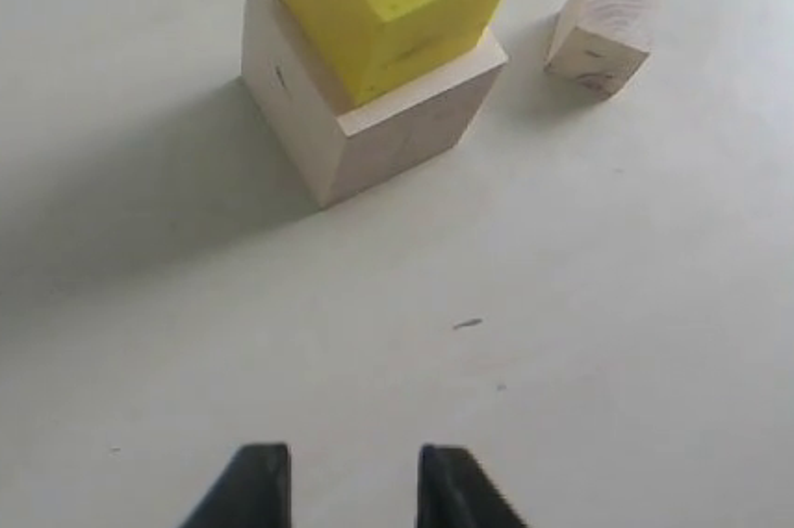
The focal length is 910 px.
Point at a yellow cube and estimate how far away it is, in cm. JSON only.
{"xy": [388, 0], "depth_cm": 30.4}
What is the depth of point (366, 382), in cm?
40.3
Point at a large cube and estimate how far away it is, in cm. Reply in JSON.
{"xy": [347, 149], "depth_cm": 36.7}
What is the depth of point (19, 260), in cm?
40.0
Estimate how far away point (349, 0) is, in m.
0.31
